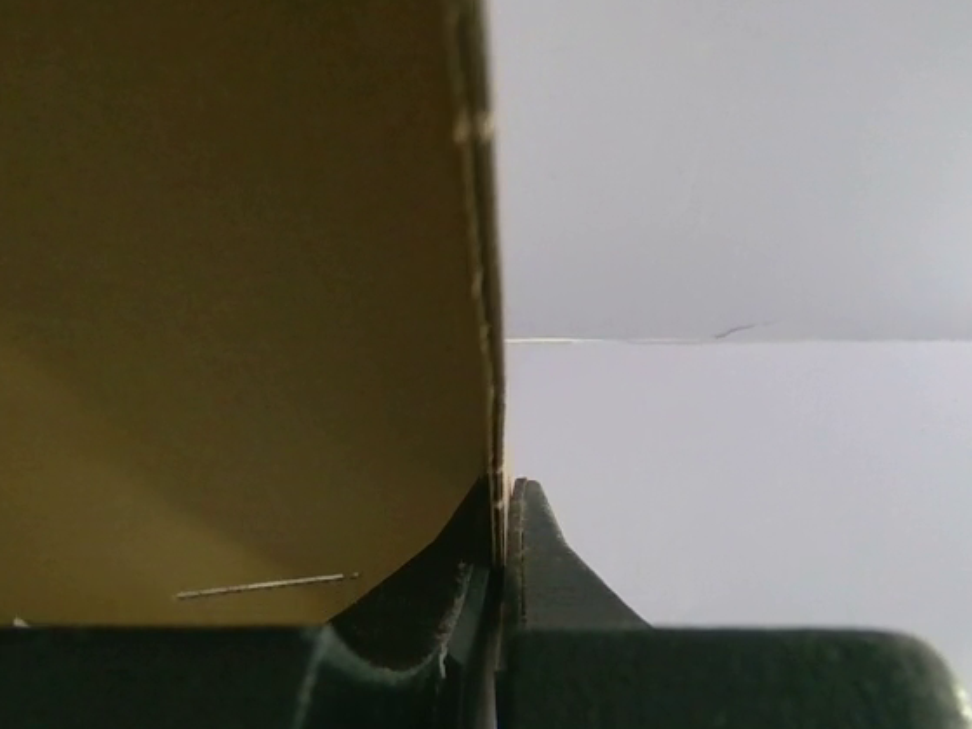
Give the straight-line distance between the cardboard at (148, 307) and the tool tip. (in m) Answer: about 0.072m
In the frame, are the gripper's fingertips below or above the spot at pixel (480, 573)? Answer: above
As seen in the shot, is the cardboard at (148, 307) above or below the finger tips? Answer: above
